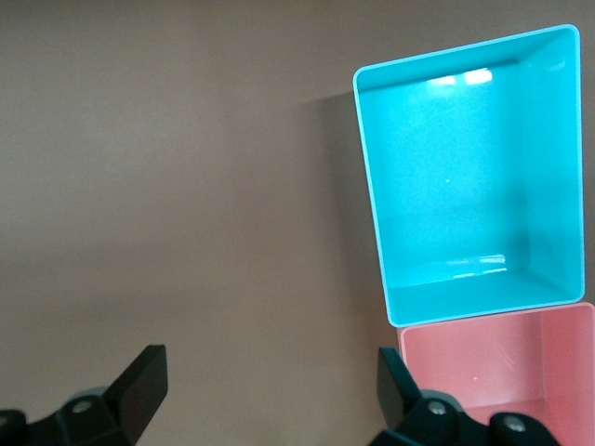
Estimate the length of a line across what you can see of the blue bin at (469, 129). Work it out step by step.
Physical size: about 32.2 cm
Opposite edges: (464, 46), (502, 310)
Apparent size = sqrt((502 - 464)^2 + (310 - 46)^2) = 267 px
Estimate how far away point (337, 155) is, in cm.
51.7
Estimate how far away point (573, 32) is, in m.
0.385
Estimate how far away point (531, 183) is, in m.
0.500
